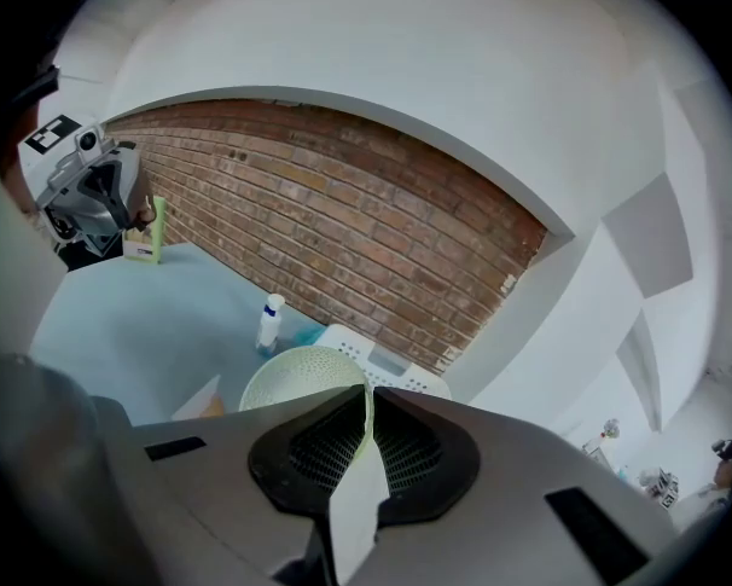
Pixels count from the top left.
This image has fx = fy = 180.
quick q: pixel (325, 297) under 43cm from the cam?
No

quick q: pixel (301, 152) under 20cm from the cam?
No

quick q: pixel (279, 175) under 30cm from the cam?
No

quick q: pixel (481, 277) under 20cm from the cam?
No

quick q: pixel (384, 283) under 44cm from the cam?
No

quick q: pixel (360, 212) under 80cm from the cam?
Yes

